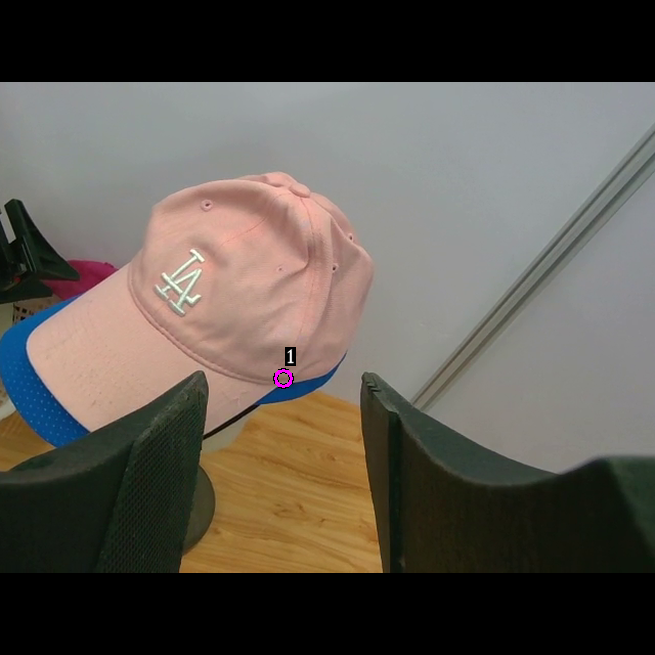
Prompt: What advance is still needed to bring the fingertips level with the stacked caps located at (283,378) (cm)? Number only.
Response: 9.5

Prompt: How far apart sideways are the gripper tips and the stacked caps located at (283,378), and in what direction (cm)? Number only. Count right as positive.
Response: -0.9

